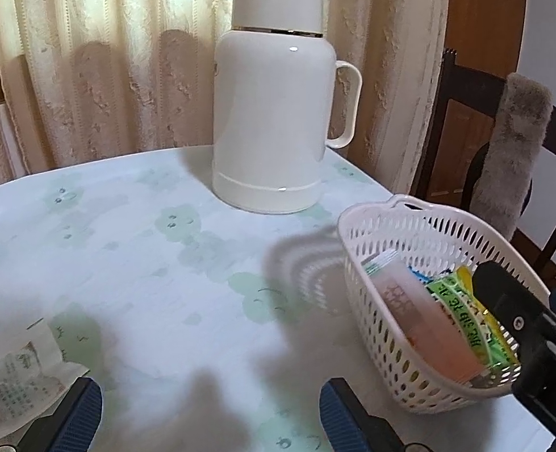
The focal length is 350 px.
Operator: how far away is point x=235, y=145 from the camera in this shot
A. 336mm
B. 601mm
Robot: A
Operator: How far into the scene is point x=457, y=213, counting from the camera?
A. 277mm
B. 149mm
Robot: A
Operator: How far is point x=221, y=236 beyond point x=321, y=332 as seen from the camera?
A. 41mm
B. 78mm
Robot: B
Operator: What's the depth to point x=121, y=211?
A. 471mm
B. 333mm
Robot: B
